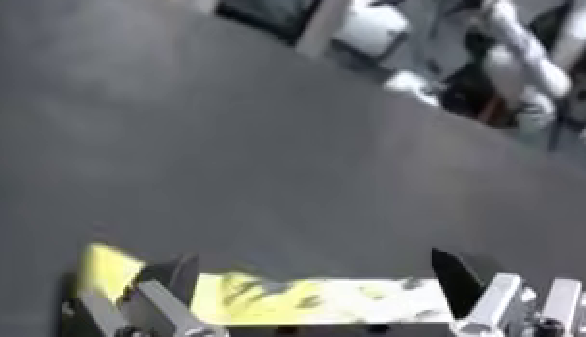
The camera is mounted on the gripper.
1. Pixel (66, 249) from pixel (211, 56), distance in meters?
0.27
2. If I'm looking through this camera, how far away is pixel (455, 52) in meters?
4.11
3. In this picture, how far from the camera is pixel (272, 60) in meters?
0.60
